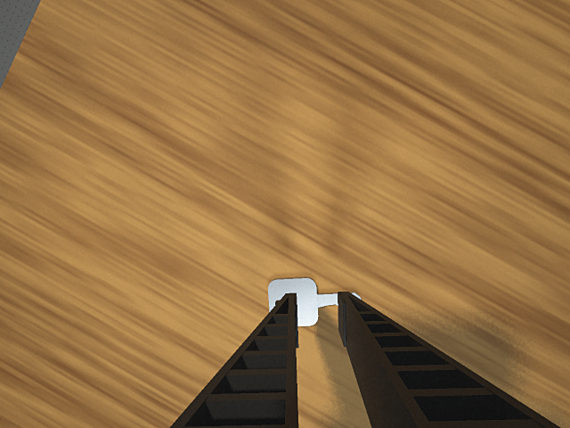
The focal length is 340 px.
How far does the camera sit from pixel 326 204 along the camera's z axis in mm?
186

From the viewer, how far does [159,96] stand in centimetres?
18.8

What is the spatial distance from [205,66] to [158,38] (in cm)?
3.0

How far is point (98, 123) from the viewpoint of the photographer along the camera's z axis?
191 mm

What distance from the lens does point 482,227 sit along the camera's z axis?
181mm

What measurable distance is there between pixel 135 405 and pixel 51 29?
0.220m

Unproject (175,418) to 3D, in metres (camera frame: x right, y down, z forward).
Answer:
(-0.065, 0.120, 0.199)

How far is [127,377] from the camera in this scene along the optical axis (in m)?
0.199

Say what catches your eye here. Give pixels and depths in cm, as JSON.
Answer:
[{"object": "key", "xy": [304, 297], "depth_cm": 18.6}]

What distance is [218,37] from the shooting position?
0.602 ft

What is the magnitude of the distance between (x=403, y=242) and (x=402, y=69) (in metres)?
0.092

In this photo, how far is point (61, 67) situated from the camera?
190mm

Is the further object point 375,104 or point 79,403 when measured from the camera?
point 79,403

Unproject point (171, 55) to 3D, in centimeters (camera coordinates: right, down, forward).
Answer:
(-6.2, -8.7, 18.6)

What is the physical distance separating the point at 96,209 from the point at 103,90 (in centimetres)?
6.7

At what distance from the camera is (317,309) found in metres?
0.186
